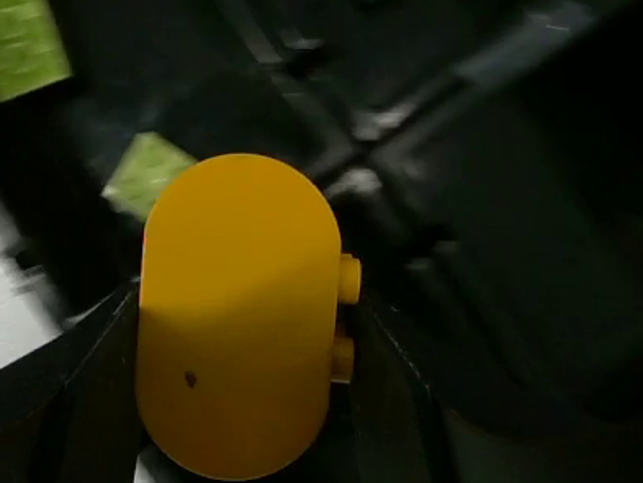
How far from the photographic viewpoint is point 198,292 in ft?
0.400

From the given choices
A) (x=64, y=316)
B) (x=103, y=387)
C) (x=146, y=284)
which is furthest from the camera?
(x=64, y=316)

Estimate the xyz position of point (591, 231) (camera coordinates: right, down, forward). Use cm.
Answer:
(11.3, -0.5, 28.5)

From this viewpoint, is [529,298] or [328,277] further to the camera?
[529,298]

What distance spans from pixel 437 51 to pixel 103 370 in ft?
0.764

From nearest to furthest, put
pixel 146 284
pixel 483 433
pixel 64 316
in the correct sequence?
pixel 483 433, pixel 146 284, pixel 64 316

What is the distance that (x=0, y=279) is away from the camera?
0.930ft

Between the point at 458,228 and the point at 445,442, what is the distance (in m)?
0.155

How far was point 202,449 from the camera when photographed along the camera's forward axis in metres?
0.123

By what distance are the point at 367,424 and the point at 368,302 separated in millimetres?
24

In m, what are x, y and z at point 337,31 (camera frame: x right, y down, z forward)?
(0.007, -0.094, 0.287)

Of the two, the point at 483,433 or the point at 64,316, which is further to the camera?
the point at 64,316

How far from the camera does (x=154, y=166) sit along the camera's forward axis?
26.4 cm

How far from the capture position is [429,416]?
0.259 feet

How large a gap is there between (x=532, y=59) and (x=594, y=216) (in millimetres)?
98

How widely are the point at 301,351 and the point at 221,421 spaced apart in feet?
0.066

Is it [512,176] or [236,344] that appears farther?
[512,176]

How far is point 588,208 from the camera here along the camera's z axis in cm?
28.5

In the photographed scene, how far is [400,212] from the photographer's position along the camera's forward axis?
214 mm

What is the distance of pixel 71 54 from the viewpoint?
0.279 metres

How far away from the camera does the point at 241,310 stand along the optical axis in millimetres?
122

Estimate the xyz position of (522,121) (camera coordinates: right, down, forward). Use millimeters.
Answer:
(83, -50, 277)

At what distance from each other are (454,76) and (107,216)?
159mm
